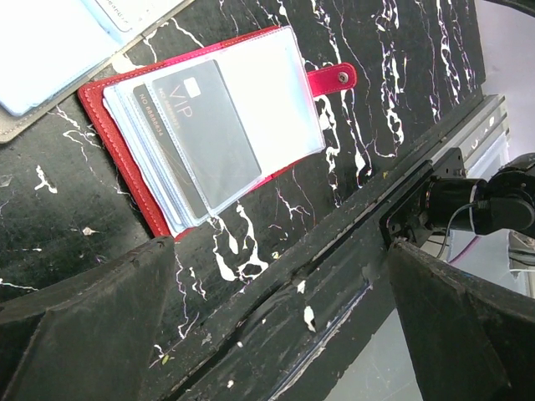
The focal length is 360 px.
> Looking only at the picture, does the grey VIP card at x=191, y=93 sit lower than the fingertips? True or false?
False.
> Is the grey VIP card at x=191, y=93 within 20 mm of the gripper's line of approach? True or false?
False.
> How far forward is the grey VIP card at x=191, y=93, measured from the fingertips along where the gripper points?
Roughly 113 mm ahead of the tips.
